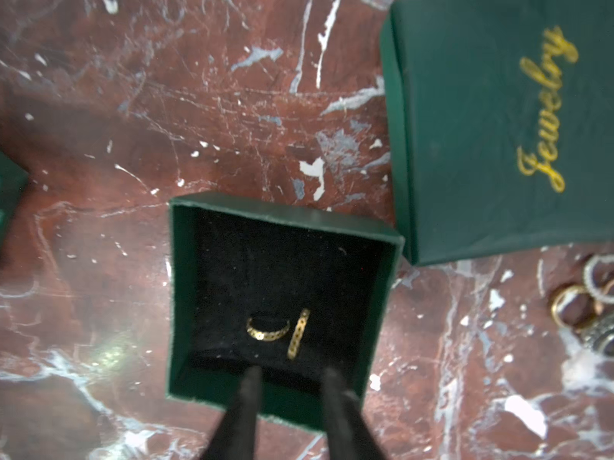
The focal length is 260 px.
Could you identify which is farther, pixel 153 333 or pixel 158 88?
pixel 153 333

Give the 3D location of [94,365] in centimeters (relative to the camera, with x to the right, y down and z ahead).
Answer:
(-12.8, 7.6, 14.6)

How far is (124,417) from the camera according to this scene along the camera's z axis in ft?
0.504

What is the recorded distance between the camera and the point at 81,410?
0.155 metres

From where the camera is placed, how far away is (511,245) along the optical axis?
0.097m

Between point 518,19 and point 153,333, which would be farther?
point 153,333

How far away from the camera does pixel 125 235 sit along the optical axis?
0.127 meters

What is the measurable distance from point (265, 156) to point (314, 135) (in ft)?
0.076

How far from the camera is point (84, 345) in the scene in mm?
143

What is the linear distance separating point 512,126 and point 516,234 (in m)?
0.034

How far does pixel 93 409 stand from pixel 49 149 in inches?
5.83

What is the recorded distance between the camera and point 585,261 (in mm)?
118

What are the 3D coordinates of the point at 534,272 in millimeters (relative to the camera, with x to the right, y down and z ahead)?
(99, 17, 120)

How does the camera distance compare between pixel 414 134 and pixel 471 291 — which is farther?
pixel 471 291

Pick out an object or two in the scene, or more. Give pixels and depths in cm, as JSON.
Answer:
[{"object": "lid", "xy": [507, 139], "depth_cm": 8.8}, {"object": "green box", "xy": [180, 302], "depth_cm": 10.6}, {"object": "table", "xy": [89, 199], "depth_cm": 12.4}]

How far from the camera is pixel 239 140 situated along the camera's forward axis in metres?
0.114

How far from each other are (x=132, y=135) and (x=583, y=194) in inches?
6.92

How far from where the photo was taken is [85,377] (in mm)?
149
